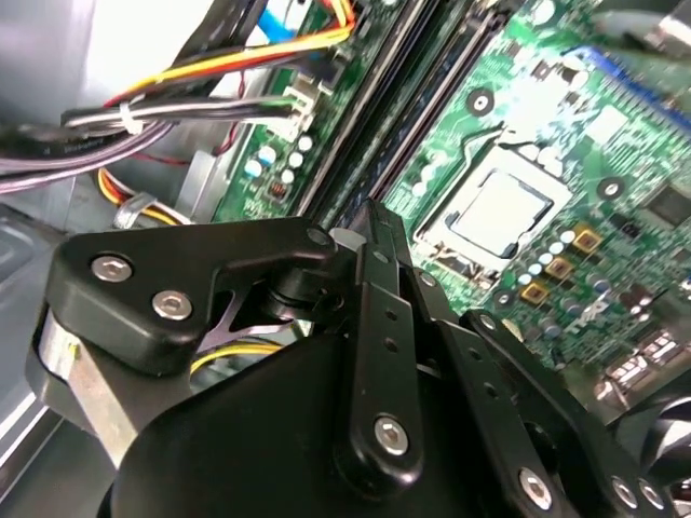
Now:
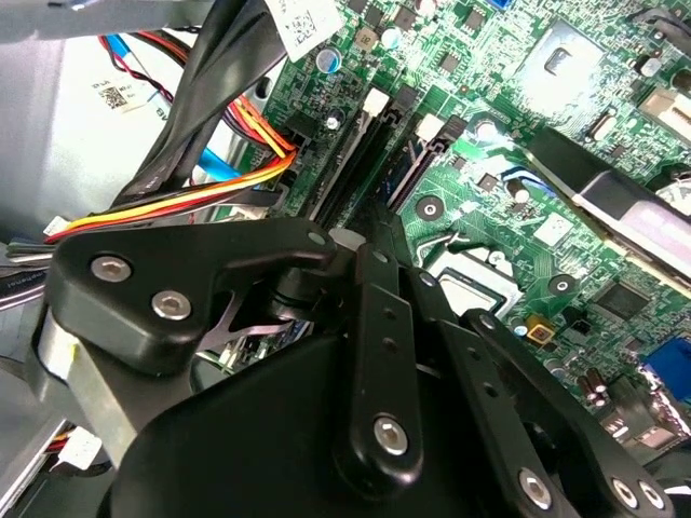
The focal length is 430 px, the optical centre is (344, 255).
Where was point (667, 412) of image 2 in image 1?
out of view
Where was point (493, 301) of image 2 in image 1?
[541, 204]
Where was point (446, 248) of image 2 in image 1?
[495, 145]
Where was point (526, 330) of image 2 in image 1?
[573, 236]
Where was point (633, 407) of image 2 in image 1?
[678, 323]
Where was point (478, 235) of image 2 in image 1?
[529, 132]
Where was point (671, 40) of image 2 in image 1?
out of view
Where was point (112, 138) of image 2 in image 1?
[156, 36]
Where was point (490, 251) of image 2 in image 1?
[540, 150]
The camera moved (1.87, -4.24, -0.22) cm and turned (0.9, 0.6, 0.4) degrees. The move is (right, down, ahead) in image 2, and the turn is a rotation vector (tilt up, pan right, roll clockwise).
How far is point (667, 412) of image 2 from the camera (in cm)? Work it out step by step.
In image 1: out of view, so can't triangulate
Depth by eye ~ 20.9 cm
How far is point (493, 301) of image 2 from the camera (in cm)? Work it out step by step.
In image 1: (541, 204)
Lens distortion: small
Corrected for the turn = (541, 204) rotated by (-0.9, -0.6, -0.4) degrees = (535, 210)
Shift in y = 210 - 301 = -91 px
Pixels from centre = 210 - 255 = -45 px
Depth = (focal length * move down - pixels from centre * move ahead) / shift = (430 * (-4.24) - (-45) * (-0.22)) / (-91) = (-1823.2 - 9.9) / (-91) = -1833.1 / (-91) = 20.1 cm
